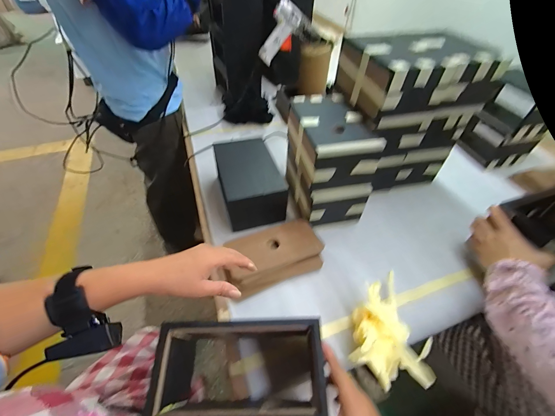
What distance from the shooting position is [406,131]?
22.28 inches

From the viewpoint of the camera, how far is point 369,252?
832mm

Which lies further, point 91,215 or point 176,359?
point 91,215

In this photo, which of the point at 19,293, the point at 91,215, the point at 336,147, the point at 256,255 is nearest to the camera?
the point at 19,293

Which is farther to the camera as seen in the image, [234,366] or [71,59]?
[71,59]

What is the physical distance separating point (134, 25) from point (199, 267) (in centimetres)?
63.0

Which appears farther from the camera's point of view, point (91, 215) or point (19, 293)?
point (91, 215)

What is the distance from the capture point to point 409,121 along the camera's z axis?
540 millimetres

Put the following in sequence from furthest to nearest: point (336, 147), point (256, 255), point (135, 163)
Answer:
1. point (135, 163)
2. point (256, 255)
3. point (336, 147)

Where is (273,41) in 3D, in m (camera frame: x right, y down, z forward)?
(-0.011, -0.507, 0.784)

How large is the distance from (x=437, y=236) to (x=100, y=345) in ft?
2.62

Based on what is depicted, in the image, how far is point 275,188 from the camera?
0.55m

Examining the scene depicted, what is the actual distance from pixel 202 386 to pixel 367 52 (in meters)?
0.73

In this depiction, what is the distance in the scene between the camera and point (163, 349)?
33.5 cm

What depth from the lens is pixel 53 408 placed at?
0.21 meters

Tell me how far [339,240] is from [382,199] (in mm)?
194

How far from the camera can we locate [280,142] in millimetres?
848

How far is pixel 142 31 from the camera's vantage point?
0.62m

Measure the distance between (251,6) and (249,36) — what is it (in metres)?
0.11

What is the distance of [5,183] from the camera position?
72.58 inches

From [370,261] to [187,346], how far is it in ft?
1.96

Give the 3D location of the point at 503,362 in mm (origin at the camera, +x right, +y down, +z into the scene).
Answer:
(400, 275, 459)

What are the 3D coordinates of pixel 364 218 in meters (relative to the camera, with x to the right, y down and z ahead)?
(0.284, 0.034, 0.846)
